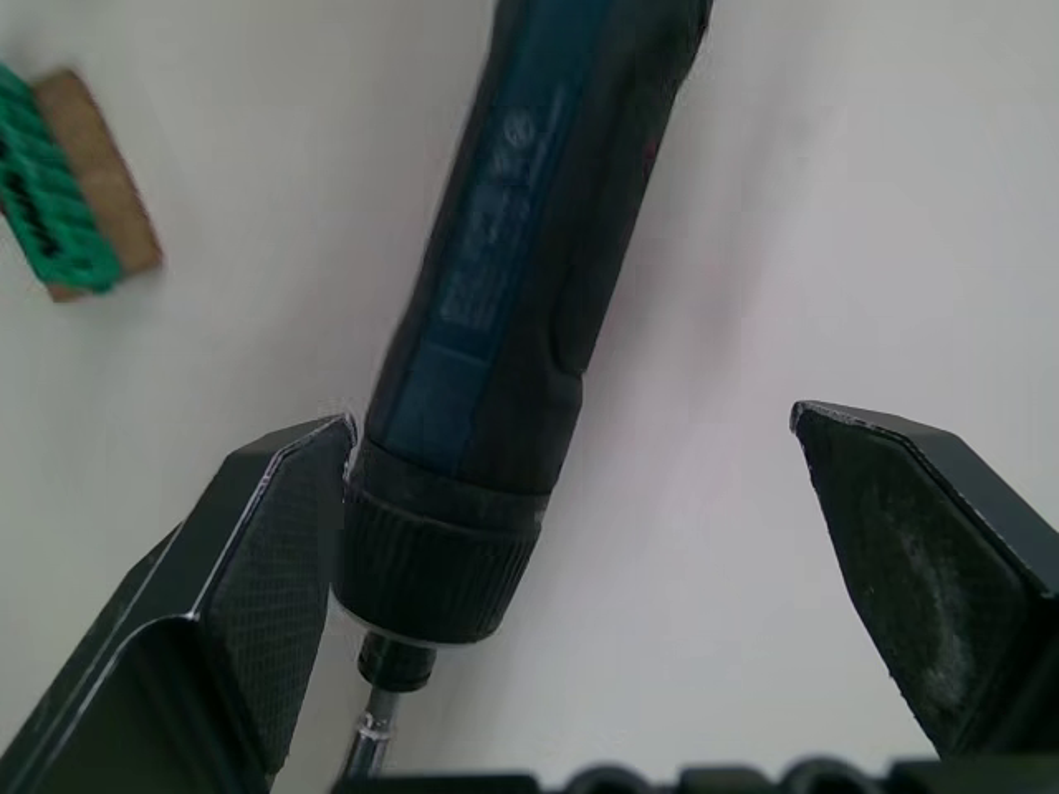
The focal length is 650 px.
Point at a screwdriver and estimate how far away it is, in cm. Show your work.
Pixel: (515, 248)
Edge pixels: (391, 342), (581, 404)
Span in pixels = √((581 - 391)² + (404 - 342)²) = 200 px
Physical span ≈ 3.6 cm
Distance = focal length × physical span / span in pixels = 650 × 3.6 / 200 = 11.7 cm
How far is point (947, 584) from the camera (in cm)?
6.8
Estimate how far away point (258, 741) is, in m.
0.066
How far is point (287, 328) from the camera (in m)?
0.142
